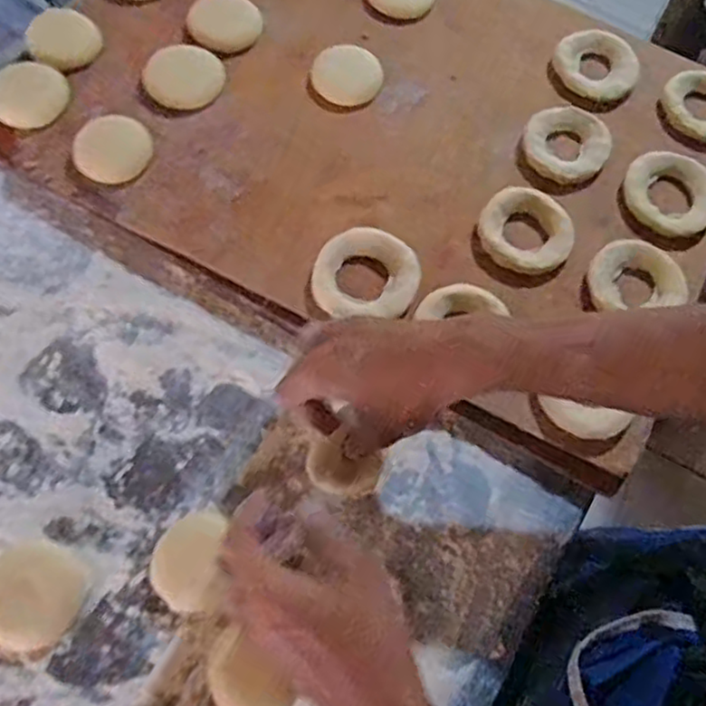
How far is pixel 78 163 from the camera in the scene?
0.569m

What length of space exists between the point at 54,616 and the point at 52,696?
4.5 cm

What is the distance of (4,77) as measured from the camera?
595mm

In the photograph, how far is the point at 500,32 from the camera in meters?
0.647

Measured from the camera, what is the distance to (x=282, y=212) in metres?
0.575

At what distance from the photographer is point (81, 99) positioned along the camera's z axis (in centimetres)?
60.7

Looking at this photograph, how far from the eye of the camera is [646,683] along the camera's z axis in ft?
1.247

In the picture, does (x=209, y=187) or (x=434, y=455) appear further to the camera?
(x=209, y=187)

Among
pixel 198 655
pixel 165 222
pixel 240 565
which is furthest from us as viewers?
pixel 165 222

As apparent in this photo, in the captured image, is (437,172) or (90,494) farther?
(437,172)

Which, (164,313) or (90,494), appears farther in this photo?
(164,313)

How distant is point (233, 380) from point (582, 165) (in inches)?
13.43

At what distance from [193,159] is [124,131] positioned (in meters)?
0.060

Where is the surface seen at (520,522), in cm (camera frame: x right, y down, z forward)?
(11.9, 11.9, 49.4)

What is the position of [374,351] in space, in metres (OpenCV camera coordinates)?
(0.014, -0.001, 0.424)

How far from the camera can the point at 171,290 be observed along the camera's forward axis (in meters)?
0.565

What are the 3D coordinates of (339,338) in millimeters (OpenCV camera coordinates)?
(-7, -9, 431)

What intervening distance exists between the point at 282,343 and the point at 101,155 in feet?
0.701

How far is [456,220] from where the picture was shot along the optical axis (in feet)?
1.869

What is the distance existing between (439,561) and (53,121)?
47.2 cm

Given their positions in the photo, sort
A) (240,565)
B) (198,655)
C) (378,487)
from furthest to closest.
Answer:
(378,487)
(198,655)
(240,565)

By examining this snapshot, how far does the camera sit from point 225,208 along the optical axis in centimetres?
57.6

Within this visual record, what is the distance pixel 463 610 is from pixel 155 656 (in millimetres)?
199
